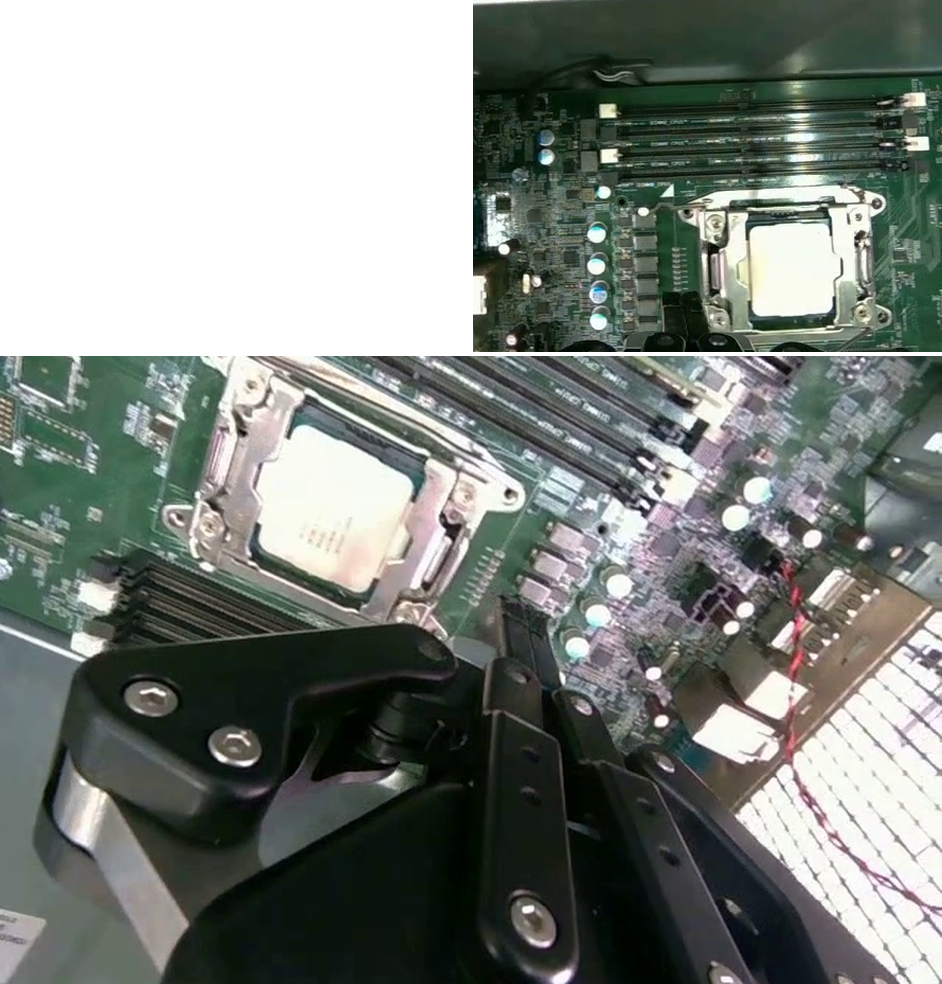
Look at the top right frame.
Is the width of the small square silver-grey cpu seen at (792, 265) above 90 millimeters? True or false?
False

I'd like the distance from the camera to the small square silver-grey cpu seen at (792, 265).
Approx. 0.199 meters

